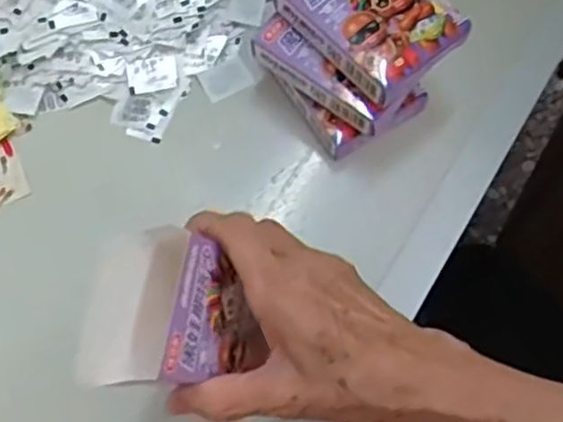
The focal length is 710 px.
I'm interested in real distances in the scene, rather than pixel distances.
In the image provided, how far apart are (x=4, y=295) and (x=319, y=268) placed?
0.206 m

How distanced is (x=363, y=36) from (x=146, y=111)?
5.87 inches

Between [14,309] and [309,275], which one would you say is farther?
[14,309]

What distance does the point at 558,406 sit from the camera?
1.107ft

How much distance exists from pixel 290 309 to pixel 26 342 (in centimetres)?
19.4

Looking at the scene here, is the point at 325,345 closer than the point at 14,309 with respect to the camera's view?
Yes

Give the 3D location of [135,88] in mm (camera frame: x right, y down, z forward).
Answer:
(-96, -80, 455)

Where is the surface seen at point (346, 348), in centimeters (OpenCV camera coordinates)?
(2.8, 6.0, 31.8)

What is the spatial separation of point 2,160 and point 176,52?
0.431ft

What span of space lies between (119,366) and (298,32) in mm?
220

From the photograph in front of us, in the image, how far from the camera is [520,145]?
1139 millimetres

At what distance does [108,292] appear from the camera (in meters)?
0.321

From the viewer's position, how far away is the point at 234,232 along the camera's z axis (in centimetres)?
33.7

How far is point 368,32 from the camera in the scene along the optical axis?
0.391m

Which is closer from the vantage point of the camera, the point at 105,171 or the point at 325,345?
the point at 325,345

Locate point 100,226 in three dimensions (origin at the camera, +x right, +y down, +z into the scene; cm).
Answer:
(-11.3, 0.9, 43.7)

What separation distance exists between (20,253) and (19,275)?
0.013m

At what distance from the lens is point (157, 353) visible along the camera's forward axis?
30.6 cm

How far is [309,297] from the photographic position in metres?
0.323

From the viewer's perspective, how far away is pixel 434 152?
1.486 feet

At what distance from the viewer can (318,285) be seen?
0.329 m
